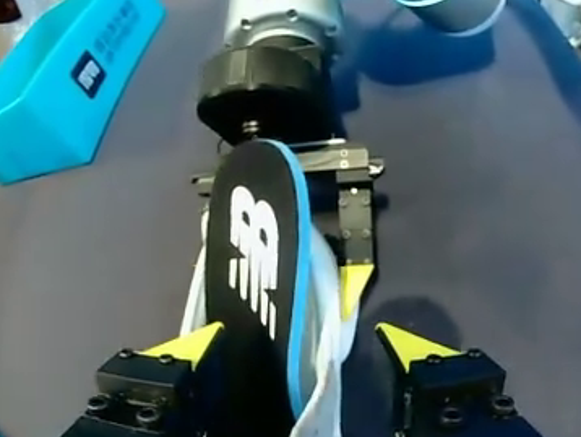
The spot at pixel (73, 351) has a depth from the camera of 28.8 cm.
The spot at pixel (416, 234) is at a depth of 25.2 cm.
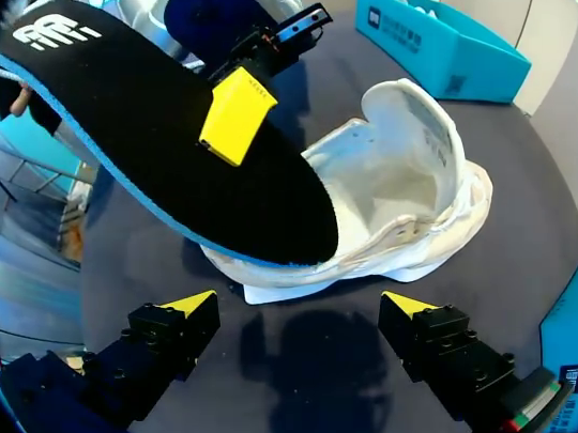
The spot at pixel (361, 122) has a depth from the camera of 12.7 cm.
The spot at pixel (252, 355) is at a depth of 18.3 cm.
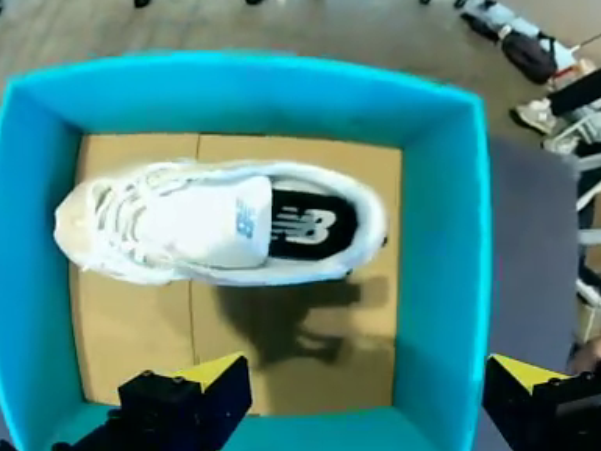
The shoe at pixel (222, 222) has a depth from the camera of 22.2 cm.
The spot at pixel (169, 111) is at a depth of 25.7 cm.
